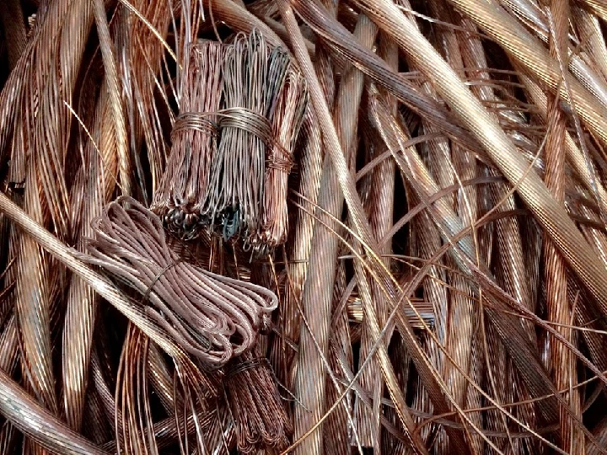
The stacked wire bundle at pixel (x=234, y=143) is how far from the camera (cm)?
approximately 98.1 centimeters

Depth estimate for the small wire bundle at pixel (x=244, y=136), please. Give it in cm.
approximately 98.7 centimeters

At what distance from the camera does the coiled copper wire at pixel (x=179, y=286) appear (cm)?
approximately 94.9 centimeters

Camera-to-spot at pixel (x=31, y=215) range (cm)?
approximately 105.2 centimeters

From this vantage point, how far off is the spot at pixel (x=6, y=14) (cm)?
approximately 121.4 centimeters

